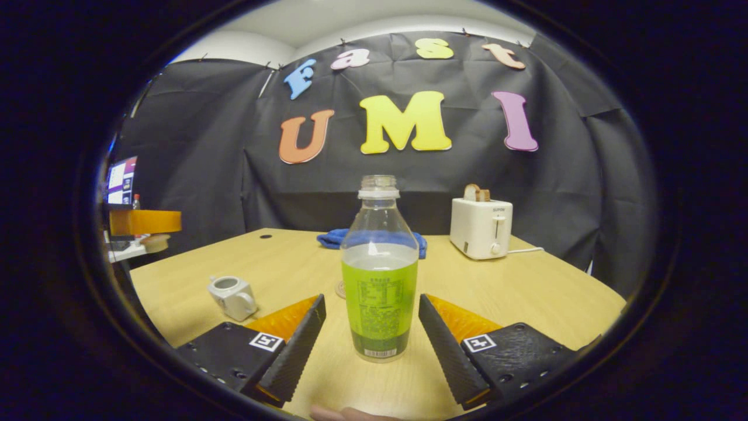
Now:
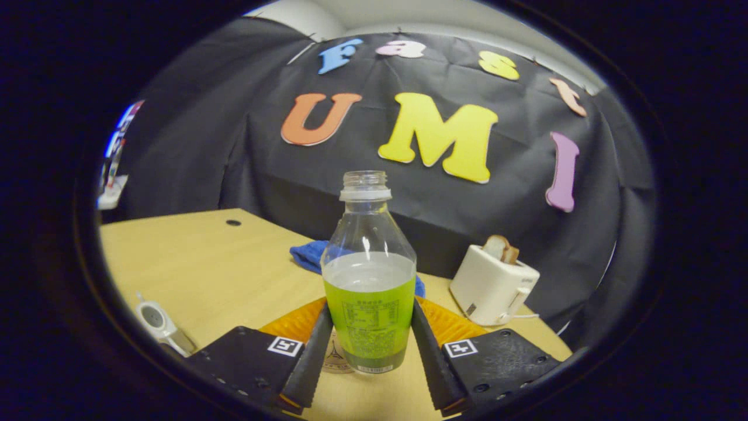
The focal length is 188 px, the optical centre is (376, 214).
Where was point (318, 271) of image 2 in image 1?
[339, 250]
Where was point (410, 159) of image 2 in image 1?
[386, 149]
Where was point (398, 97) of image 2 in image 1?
[362, 103]
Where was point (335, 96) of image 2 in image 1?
[312, 115]
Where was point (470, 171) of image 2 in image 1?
[434, 143]
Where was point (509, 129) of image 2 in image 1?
[456, 101]
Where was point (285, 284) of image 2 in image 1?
[319, 257]
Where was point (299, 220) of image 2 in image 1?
[318, 220]
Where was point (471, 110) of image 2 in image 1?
[420, 96]
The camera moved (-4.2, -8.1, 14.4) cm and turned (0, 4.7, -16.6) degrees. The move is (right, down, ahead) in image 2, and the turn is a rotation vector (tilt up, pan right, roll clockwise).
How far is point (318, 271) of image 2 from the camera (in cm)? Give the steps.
Same point in image 1: (339, 250)
Lens distortion: too large to triangulate
Estimated depth ≈ 39.0 cm
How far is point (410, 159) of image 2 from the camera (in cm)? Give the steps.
Same point in image 1: (386, 149)
Lens distortion: too large to triangulate
Estimated depth ≈ 54.6 cm
